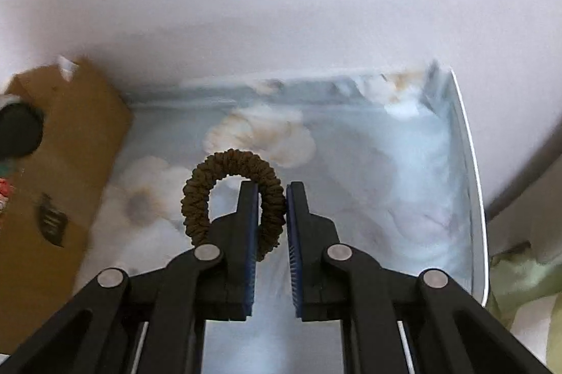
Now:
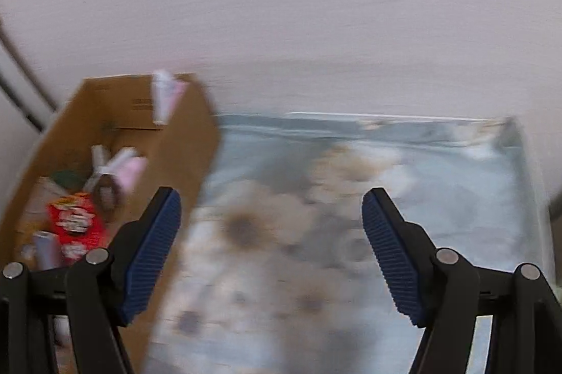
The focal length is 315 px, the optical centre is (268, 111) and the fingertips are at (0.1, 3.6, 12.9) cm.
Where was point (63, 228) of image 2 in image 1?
out of view
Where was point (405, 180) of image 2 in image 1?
[306, 146]
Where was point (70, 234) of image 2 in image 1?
out of view
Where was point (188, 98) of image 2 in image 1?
[80, 83]
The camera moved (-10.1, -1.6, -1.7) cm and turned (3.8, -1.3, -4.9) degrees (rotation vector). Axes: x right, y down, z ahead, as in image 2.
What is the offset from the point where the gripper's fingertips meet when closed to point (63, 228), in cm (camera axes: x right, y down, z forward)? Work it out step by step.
In image 1: out of view, so can't triangulate
Estimated depth: about 23.4 cm
Right of the camera: about -19.2 cm
Down from the camera: about 11.0 cm
Offset = (right, down, depth) - fingertips = (-19.2, 11.0, 23.4) - (0.1, 3.6, 12.9) = (-19.3, 7.4, 10.5) cm
Between the fingers? no
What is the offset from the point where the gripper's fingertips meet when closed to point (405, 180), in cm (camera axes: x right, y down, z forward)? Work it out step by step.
In image 1: (306, 146)
Lens distortion: too large to triangulate
Estimated depth: about 29.0 cm
Right of the camera: about 13.8 cm
Down from the camera: about 7.0 cm
Offset = (right, down, depth) - fingertips = (13.8, 7.0, 29.0) - (0.1, 3.6, 12.9) = (13.7, 3.4, 16.1) cm
Between the fingers? no
